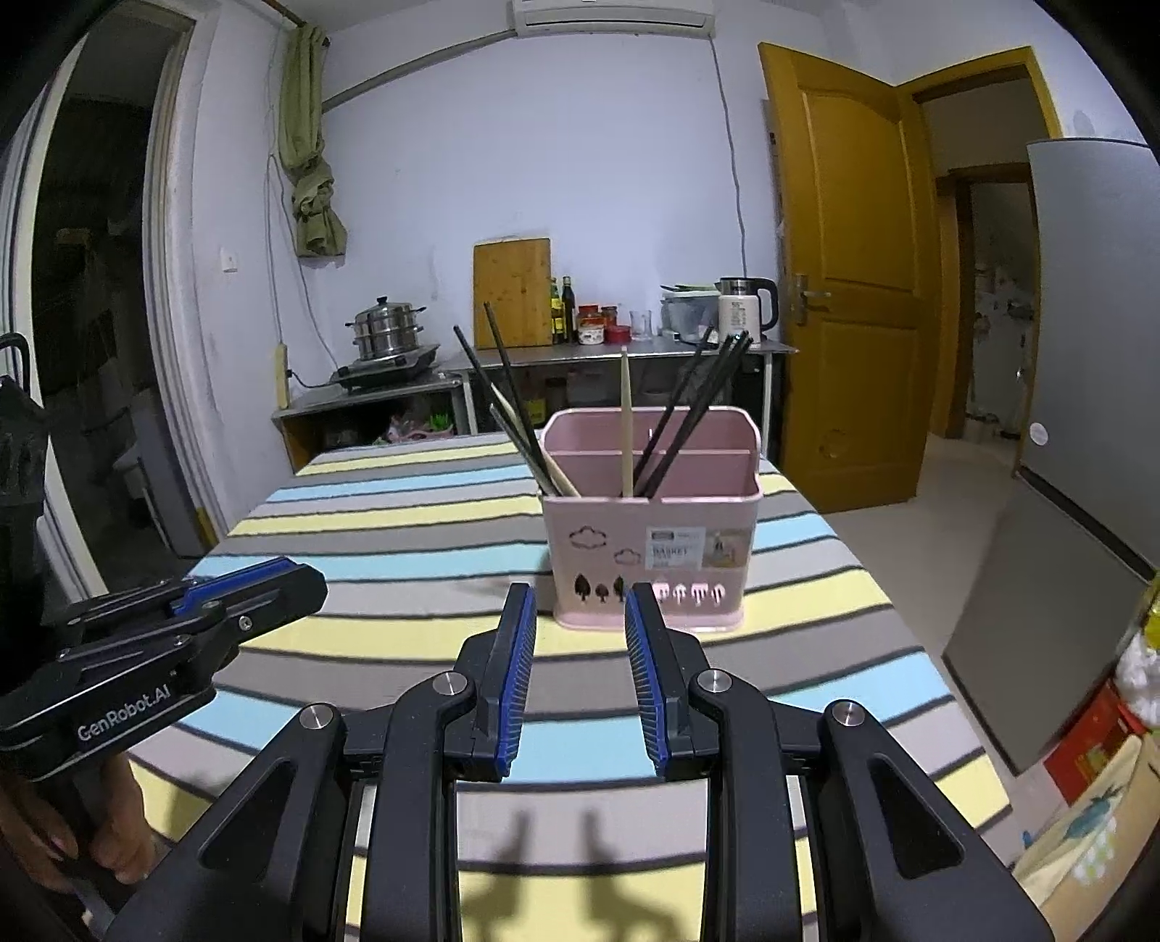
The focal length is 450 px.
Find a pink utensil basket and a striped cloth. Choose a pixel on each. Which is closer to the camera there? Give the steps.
Pink utensil basket: at (686, 541), depth ≈ 27.8 cm
Striped cloth: at (581, 848), depth ≈ 16.9 cm
Compare the depths: 16.9 < 27.8
Closer to the camera: striped cloth
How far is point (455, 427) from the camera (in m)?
1.425
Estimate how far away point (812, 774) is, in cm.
6.1
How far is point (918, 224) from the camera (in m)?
1.157
